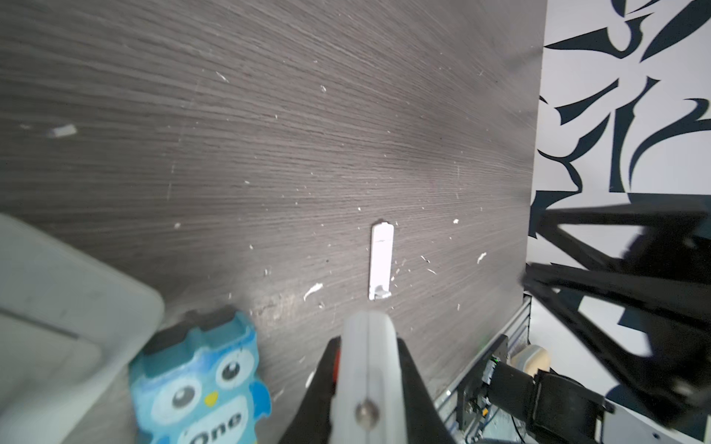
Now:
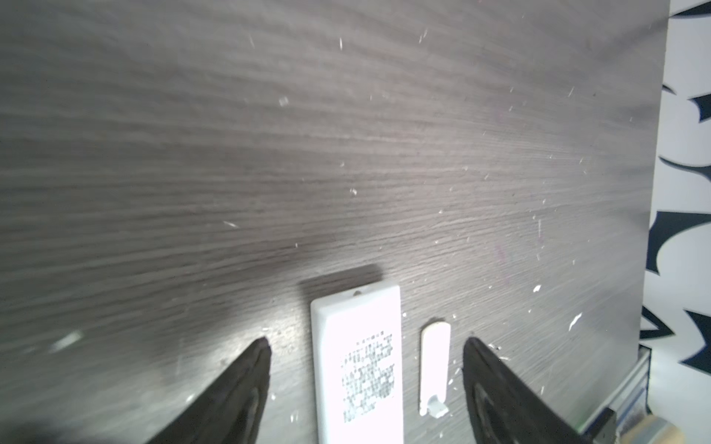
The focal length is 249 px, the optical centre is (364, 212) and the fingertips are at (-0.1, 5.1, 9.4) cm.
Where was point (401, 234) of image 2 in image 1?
[358, 139]
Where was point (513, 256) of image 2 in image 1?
[440, 189]
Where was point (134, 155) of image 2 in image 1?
out of view
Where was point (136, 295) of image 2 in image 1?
[134, 110]
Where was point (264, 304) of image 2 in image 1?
[248, 159]
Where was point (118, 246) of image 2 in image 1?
[121, 59]
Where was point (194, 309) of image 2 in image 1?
[187, 142]
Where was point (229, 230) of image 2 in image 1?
[220, 81]
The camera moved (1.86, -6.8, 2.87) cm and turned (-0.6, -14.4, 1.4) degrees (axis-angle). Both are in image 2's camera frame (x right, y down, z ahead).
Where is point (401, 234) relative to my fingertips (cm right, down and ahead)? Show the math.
In image 1: (358, 139)
Lens distortion: small
With the camera's turn undone = (358, 139) rotated by (0.6, 14.4, -1.4) degrees = (420, 134)
Disparity in y = 134 - 234 = -100 px
Pixels from centre = 134 - 212 = -78 px
Depth = (focal length * move down - pixels from centre * move ahead) / disparity = (249 * (-6.8) - (-78) * 2.87) / (-100) = (-1693.2 - (-223.86)) / (-100) = -1469.34 / (-100) = 14.7 cm
Right of the camera = (x - centre x) * depth / focal length = (401 - 364) * 14.7 / 249 = 2.2 cm
Down from the camera = (y - centre y) * depth / focal length = (234 - 212) * 14.7 / 249 = 1.3 cm
Offset = (right, down, depth) - fingertips = (2.2, 1.3, 14.7) - (-0.1, 5.1, 9.4) = (2.3, -3.8, 5.3) cm
If I closed now, would that point be between the fingertips? no
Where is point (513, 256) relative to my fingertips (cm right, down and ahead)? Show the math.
In image 1: (440, 189)
Lens distortion: small
With the camera's turn undone = (440, 189) rotated by (0.6, 14.4, -1.4) degrees = (515, 181)
Disparity in y = 181 - 256 = -75 px
Pixels from centre = 181 - 212 = -31 px
Depth = (focal length * move down - pixels from centre * move ahead) / disparity = (249 * (-6.8) - (-31) * 2.87) / (-75) = (-1693.2 - (-88.97)) / (-75) = -1604.23 / (-75) = 21.4 cm
Right of the camera ≈ 12.8 cm
Down from the camera ≈ 3.6 cm
Offset = (right, down, depth) - fingertips = (12.8, 3.6, 21.4) - (-0.1, 5.1, 9.4) = (12.9, -1.5, 12.0) cm
If I closed now, would that point be between the fingertips? no
